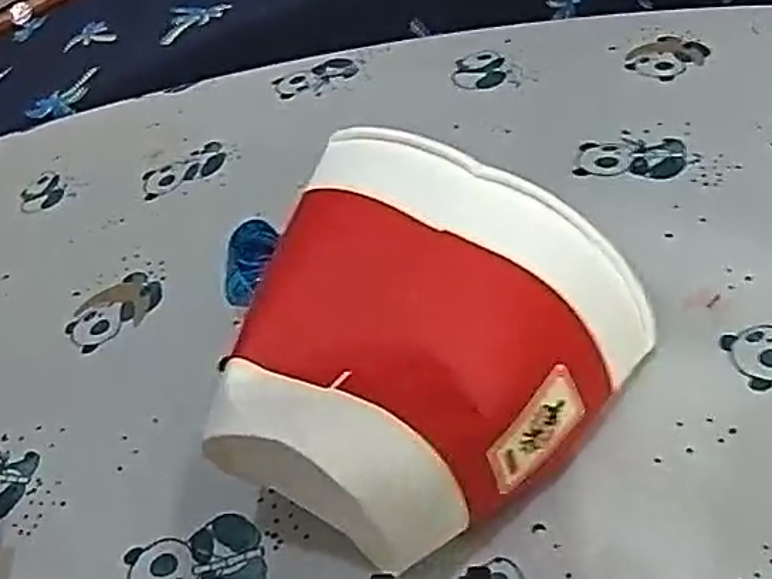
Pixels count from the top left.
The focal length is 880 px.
<question>Please work out how wide the cup at (439, 332) is. (in inches)</question>
<answer>3.0</answer>
